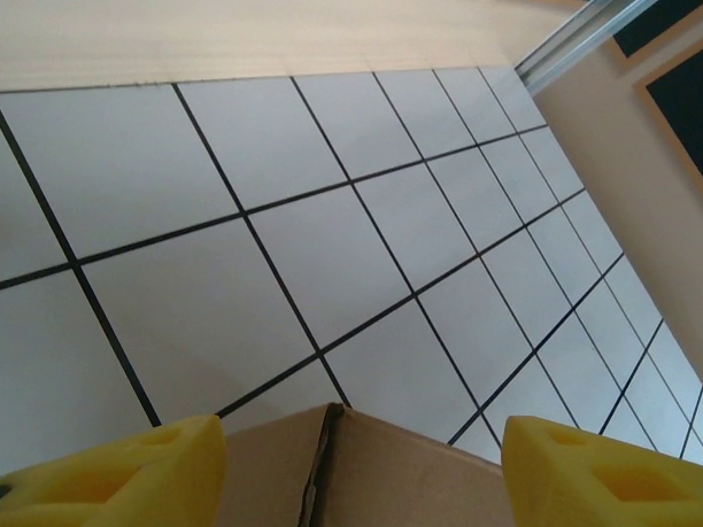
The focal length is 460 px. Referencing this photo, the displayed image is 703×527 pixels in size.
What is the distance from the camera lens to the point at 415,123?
43.6 cm

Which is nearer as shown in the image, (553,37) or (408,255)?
(408,255)

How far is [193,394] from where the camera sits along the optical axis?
0.755 ft

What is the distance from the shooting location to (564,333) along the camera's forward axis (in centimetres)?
44.3

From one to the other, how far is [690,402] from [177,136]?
63.6cm

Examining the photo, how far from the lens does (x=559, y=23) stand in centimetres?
57.0

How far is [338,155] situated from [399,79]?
0.476 feet

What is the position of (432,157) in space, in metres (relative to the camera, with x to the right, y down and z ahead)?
(0.077, -0.100, 0.431)

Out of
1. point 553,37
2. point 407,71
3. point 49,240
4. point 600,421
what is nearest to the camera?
point 49,240

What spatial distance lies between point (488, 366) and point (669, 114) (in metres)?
0.436

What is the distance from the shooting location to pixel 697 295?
0.589 meters

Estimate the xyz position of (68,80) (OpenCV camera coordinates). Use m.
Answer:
(-0.155, -0.100, 0.250)

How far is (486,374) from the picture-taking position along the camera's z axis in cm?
35.8

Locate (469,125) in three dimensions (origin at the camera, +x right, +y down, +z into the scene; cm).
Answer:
(12.8, -14.9, 49.2)

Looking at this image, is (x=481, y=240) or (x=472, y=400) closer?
(x=472, y=400)

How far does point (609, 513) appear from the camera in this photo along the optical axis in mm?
56

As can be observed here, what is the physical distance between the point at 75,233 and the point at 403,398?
0.713ft

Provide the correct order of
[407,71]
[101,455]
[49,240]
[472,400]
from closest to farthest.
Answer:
1. [101,455]
2. [49,240]
3. [472,400]
4. [407,71]

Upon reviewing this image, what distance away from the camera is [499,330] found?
38.8 cm

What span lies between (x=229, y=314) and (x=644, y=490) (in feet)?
0.723

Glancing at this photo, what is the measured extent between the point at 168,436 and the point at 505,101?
1.927ft

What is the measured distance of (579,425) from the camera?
401 mm

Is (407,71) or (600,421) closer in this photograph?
(600,421)
